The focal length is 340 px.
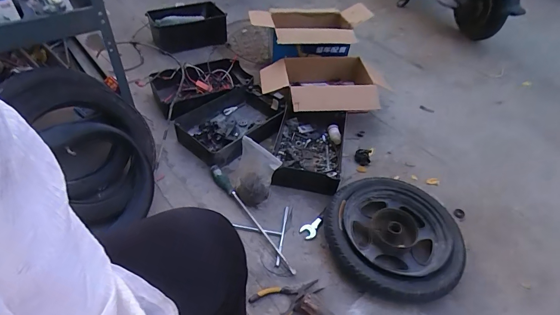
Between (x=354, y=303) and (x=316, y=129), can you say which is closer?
(x=354, y=303)

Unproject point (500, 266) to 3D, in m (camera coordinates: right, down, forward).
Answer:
(0.583, 0.288, 0.908)

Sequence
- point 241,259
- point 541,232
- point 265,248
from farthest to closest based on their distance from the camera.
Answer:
point 541,232 → point 265,248 → point 241,259

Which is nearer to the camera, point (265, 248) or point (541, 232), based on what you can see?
point (265, 248)

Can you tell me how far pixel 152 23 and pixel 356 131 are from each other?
107.3cm

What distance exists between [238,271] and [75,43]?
1351 millimetres

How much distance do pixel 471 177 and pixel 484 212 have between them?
0.414 feet

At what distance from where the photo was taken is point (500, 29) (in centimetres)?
195.0

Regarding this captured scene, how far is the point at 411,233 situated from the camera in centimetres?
87.6

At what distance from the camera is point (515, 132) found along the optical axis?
128.9 cm

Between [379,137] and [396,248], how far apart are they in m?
0.50

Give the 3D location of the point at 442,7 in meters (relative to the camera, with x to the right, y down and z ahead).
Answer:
(1.000, -0.924, 2.116)

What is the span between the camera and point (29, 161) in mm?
226

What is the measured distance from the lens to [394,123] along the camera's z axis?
134.4 centimetres

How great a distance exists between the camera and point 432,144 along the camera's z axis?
3.961ft

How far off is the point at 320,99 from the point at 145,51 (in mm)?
908

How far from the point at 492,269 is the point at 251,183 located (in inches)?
26.49

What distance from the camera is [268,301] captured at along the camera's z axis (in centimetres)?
78.5

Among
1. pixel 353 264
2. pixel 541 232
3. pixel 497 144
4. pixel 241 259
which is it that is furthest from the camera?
pixel 497 144

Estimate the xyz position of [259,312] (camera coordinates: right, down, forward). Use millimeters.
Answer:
(-46, 345, 767)

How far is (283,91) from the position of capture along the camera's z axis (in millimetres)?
1221

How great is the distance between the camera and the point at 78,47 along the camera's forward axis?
1.38 m
